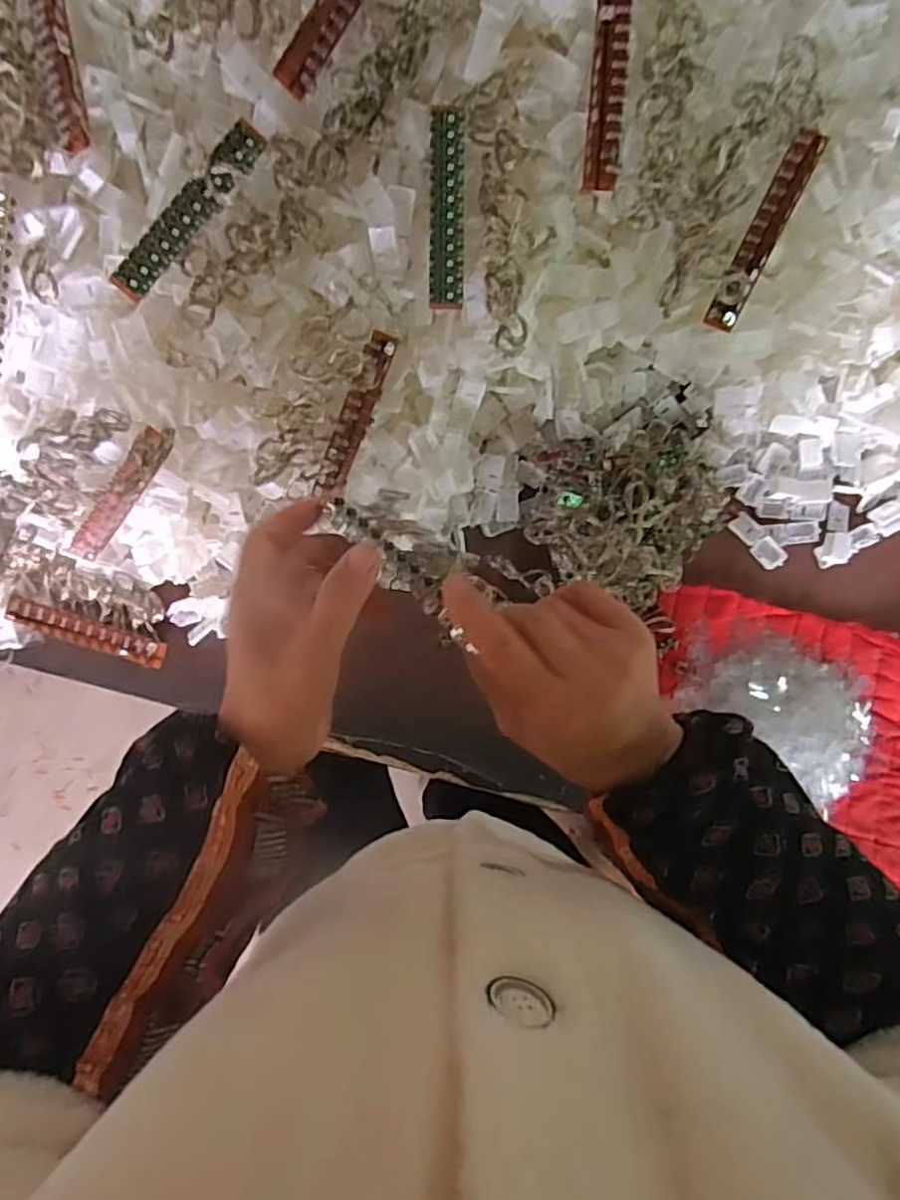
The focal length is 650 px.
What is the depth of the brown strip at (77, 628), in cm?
53.5
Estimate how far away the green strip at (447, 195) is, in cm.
41.5
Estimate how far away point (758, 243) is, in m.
0.43
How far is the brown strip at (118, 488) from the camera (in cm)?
47.2
